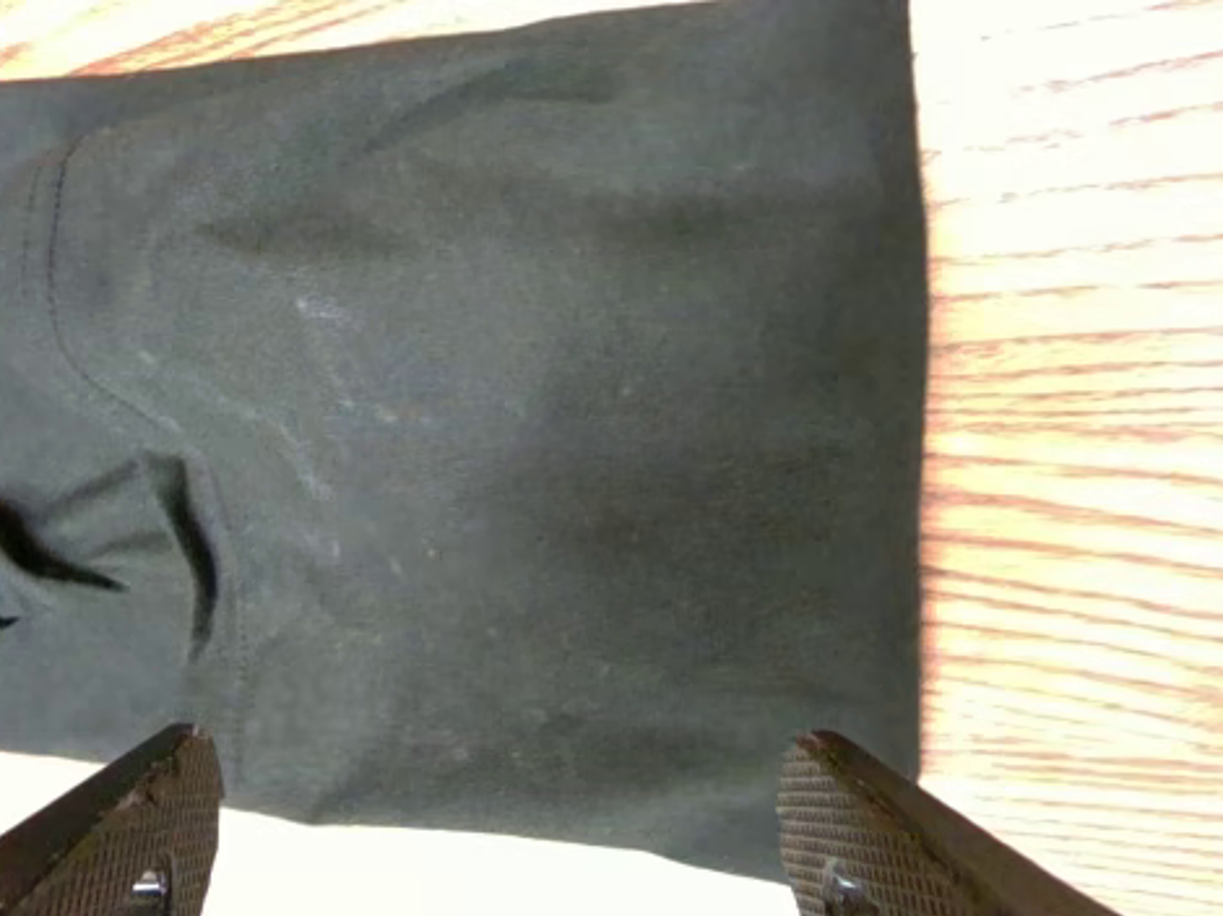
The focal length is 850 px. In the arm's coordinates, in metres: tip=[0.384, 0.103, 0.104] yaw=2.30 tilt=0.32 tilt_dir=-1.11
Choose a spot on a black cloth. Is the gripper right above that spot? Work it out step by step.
Black cloth: at (305, 402)
Where the gripper would land: (641, 470)
Gap right in the picture ≈ -0.081 m
Gap up in the picture ≈ 0.010 m
Picture right, in the arm's axes = (cos(yaw), sin(yaw)) = (cos(2.30), sin(2.30)) = (-0.666, 0.746)
Picture up, in the arm's axes = (-sin(yaw), cos(yaw)) = (-0.746, -0.666)
Move = gap right * picture right + gap up * picture up = -0.081 * (-0.666, 0.746) + 0.010 * (-0.746, -0.666) = (0.046, -0.067) m
Goal = tip + move = (0.384, 0.103) + (0.046, -0.067) = (0.430, 0.036) m
Distance to move = sqrt(0.046^2 + (-0.067)^2) = 0.081 m
Lined up (within 0.02 m)? 0.081 >= 0.02, so no
